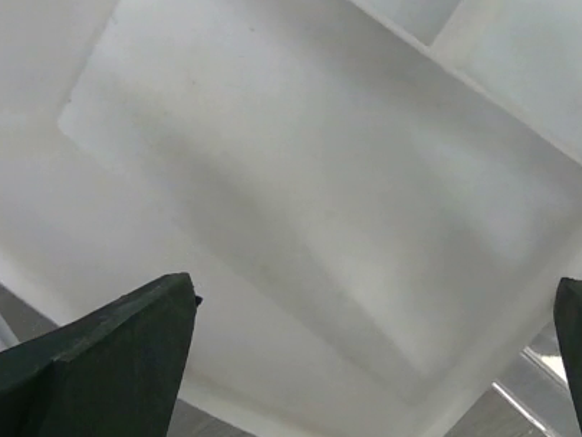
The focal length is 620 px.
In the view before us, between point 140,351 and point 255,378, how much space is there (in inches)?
2.12

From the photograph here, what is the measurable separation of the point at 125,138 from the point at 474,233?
0.12m

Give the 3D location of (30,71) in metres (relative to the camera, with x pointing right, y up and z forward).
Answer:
(-0.072, 0.041, 0.185)

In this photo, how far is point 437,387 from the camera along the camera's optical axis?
0.18 meters

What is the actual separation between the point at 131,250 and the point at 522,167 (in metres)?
0.11

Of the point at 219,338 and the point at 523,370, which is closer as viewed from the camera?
the point at 219,338

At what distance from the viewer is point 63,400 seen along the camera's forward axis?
0.09m

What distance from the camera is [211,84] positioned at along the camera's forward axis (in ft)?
0.64

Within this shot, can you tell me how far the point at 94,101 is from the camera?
8.21 inches

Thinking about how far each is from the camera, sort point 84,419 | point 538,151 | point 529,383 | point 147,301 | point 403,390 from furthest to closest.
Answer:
1. point 529,383
2. point 403,390
3. point 538,151
4. point 147,301
5. point 84,419

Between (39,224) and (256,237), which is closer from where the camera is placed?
(39,224)

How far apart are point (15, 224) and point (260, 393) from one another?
0.249ft

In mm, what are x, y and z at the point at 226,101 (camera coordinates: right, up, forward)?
(-19, 36, 194)

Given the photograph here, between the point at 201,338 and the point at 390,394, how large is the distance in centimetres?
6.1

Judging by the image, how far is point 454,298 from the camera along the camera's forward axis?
177 millimetres

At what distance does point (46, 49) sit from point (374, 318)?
0.12 m

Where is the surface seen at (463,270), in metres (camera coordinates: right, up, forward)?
(0.050, -0.015, 0.175)

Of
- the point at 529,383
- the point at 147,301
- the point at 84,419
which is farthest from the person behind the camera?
the point at 529,383

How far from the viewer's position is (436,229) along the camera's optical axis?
6.94 inches

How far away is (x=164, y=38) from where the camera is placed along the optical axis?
19.9cm

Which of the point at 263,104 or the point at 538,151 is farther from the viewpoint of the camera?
the point at 263,104

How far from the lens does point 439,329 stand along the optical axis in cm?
18.1

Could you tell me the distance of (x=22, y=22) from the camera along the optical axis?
172 mm
